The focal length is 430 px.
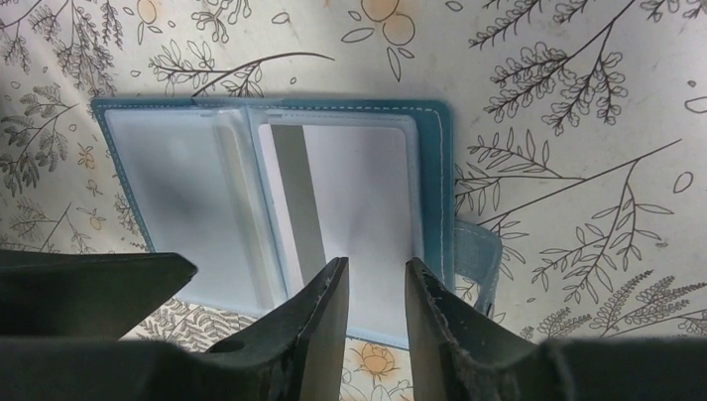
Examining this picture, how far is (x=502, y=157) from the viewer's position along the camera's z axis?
12.8cm

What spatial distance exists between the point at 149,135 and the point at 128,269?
0.177 ft

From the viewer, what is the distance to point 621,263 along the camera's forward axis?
125 mm

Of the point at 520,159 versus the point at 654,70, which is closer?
the point at 654,70

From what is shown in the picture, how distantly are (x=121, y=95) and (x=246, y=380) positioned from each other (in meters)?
0.184

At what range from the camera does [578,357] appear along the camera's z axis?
3.0 cm

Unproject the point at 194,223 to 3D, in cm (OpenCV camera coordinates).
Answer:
(-6.9, 1.0, 19.0)

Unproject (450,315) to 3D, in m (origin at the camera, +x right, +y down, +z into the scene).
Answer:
(0.021, 0.024, 0.090)

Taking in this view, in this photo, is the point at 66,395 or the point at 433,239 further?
the point at 433,239

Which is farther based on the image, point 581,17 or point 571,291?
point 571,291

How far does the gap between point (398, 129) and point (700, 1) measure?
0.262 ft

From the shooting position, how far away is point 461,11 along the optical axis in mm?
116

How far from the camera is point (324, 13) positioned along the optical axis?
0.133m

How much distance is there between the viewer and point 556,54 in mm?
110

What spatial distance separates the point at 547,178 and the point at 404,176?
0.044 metres

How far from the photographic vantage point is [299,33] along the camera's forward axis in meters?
0.140

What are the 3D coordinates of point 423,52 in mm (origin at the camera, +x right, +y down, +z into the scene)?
(21, -43, 125)

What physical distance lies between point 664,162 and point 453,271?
71 millimetres

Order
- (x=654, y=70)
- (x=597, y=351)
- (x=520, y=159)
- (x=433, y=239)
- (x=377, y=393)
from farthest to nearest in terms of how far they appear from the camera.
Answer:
(x=377, y=393) → (x=433, y=239) → (x=520, y=159) → (x=654, y=70) → (x=597, y=351)

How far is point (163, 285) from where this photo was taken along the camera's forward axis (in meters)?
0.176

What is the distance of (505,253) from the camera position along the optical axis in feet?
0.462

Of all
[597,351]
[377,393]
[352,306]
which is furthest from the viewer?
[377,393]

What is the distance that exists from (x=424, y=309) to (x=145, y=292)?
0.128 meters
